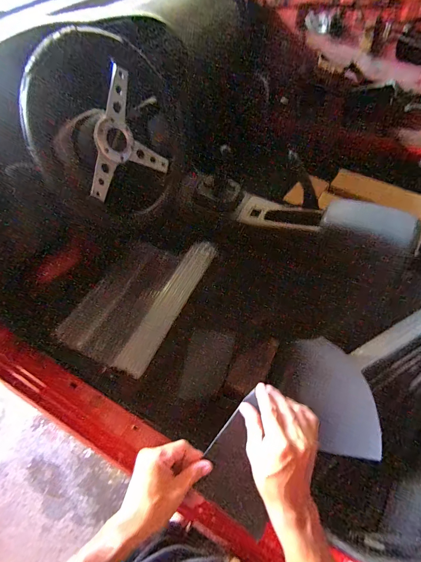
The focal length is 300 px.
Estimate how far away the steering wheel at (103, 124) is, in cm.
60.0
